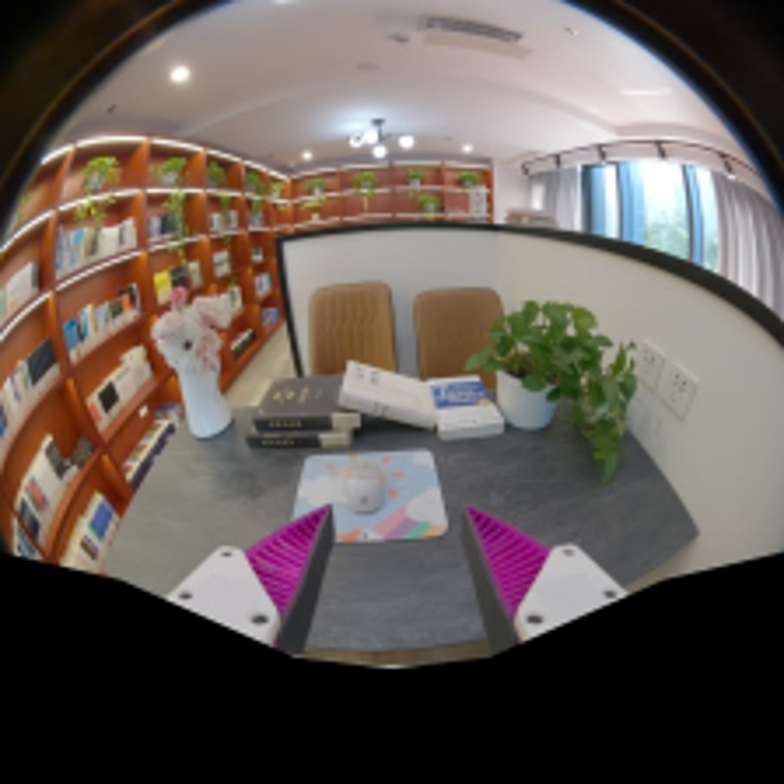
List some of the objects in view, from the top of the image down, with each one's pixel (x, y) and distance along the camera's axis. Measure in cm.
- green potted plant: [215, 176], 185.6 cm
- green potted plant: [467, 180], 383.8 cm
- green potted plant: [414, 180], 388.5 cm
- green potted plant: [365, 183], 389.7 cm
- green potted plant: [432, 204], 405.6 cm
- brown chair: [344, 323], 144.1 cm
- brown chair: [453, 323], 122.7 cm
- green potted plant: [540, 355], 45.1 cm
- white wall socket: [649, 369], 50.7 cm
- white book: [372, 390], 64.1 cm
- black book: [288, 404], 65.2 cm
- white flower vase: [208, 411], 64.5 cm
- white flower vase: [530, 411], 60.2 cm
- black book: [257, 439], 61.4 cm
- white computer mouse: [362, 484], 49.4 cm
- colorful mouse pad: [414, 509], 47.6 cm

